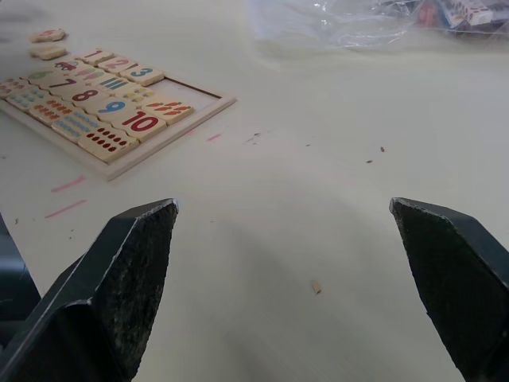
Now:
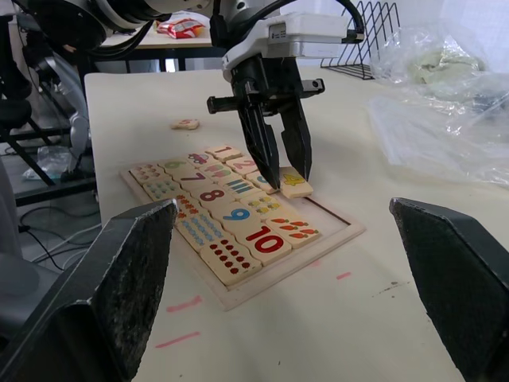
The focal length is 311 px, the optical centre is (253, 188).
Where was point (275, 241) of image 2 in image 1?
[150, 121]
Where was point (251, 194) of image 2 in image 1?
[126, 88]
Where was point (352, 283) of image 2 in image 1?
[221, 140]
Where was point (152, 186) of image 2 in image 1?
[17, 98]
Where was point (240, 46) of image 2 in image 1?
out of view
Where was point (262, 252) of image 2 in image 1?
[138, 131]
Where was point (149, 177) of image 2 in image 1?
[12, 90]
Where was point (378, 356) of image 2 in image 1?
[238, 182]
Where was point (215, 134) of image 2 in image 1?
[84, 41]
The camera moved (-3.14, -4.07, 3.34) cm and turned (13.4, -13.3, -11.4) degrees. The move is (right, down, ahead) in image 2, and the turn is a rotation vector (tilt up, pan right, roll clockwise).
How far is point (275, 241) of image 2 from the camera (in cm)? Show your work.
In image 1: (150, 121)
Lens distortion: small
Without the rotation = (150, 121) rotated by (-13.4, 13.3, 11.4) degrees = (234, 185)
Disparity in y = 185 - 241 = -56 px
Pixels from centre = 185 - 188 = -3 px
Depth = (focal length * move down - pixels from centre * move ahead) / disparity = (311 * (-4.07) - (-3) * 3.34) / (-56) = (-1265.77 - (-10.02)) / (-56) = -1255.75 / (-56) = 22.4 cm
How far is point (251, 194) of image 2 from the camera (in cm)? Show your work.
In image 1: (126, 88)
Lens distortion: small
Without the rotation = (126, 88) rotated by (-13.4, 13.3, 11.4) degrees = (221, 153)
Disparity in y = 153 - 194 = -41 px
Pixels from centre = 153 - 188 = -35 px
Depth = (focal length * move down - pixels from centre * move ahead) / disparity = (311 * (-4.07) - (-35) * 3.34) / (-41) = (-1265.77 - (-116.9)) / (-41) = -1148.87 / (-41) = 28.0 cm
